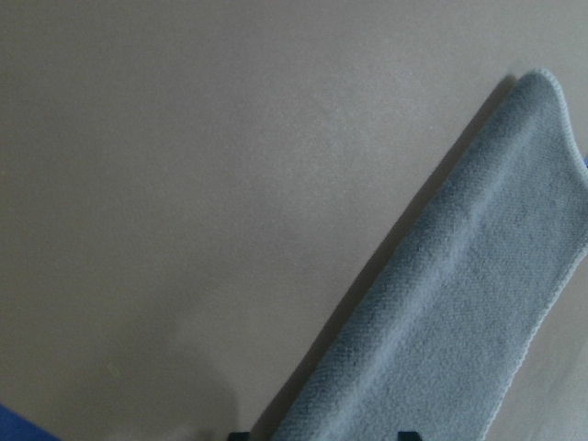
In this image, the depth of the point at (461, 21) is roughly 21.5 centimeters.
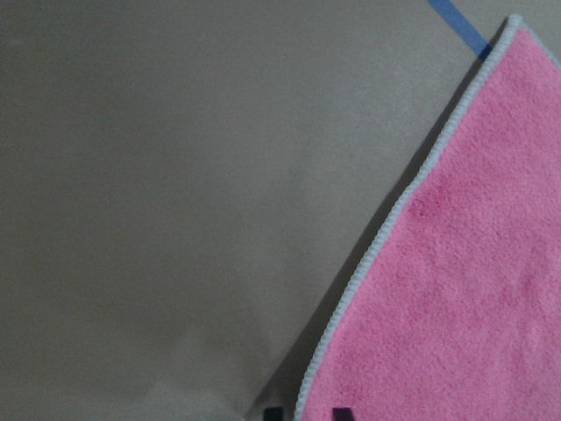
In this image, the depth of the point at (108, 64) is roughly 14.8 centimeters.
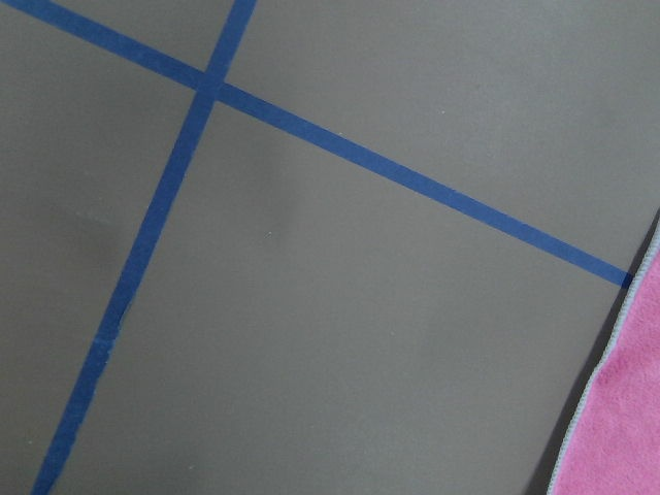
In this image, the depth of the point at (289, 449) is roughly 26.4 centimeters.
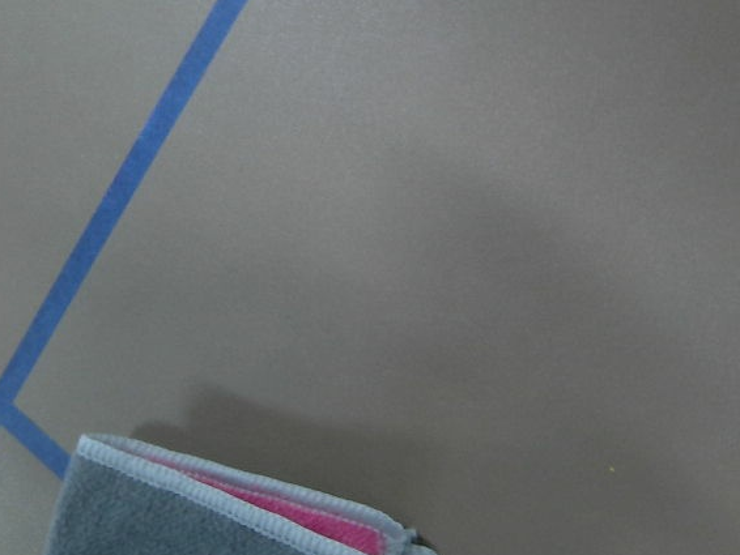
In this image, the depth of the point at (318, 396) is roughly 20.3 centimeters.
